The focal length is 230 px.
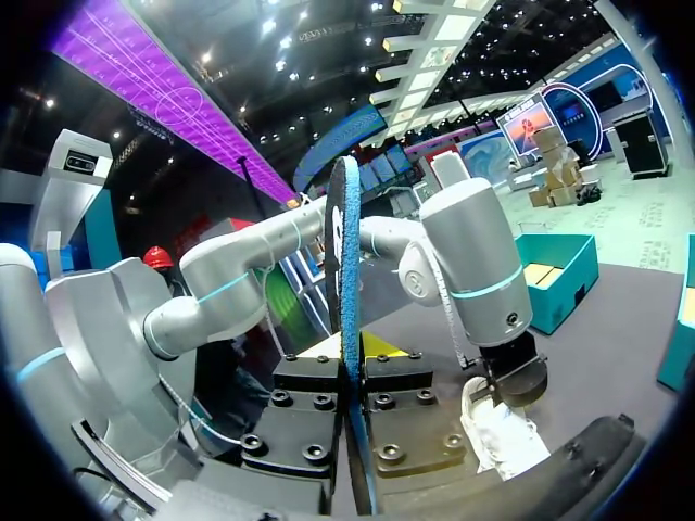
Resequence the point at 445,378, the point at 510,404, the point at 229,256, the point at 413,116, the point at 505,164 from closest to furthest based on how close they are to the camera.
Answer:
the point at 510,404, the point at 229,256, the point at 445,378, the point at 505,164, the point at 413,116

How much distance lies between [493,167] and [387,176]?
3.798 meters

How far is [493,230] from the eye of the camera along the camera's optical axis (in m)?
0.198

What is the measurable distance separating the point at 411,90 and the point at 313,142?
13.130 ft

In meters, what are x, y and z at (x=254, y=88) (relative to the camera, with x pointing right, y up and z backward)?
(-2.579, 4.258, -4.579)

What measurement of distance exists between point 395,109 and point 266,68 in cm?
466.2

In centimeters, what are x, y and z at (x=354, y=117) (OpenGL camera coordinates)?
(6.8, 443.3, -684.4)

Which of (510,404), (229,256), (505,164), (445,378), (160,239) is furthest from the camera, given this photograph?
(505,164)

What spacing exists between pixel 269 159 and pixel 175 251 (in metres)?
4.524

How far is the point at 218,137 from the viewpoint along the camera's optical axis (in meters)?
5.417

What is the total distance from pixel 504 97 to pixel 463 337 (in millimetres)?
10026

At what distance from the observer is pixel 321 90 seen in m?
5.623

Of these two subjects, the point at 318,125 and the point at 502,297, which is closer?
the point at 502,297

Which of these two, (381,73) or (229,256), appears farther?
(381,73)

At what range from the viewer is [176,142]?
15.061 ft

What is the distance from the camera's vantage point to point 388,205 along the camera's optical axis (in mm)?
7678

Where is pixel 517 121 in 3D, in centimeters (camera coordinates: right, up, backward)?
(532.6, 416.3, -514.3)

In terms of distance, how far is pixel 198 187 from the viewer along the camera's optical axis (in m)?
6.238

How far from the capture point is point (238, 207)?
6.905 m

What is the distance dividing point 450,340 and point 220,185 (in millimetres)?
8111

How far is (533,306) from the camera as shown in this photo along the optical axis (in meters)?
0.435

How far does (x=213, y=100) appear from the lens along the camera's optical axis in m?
4.222
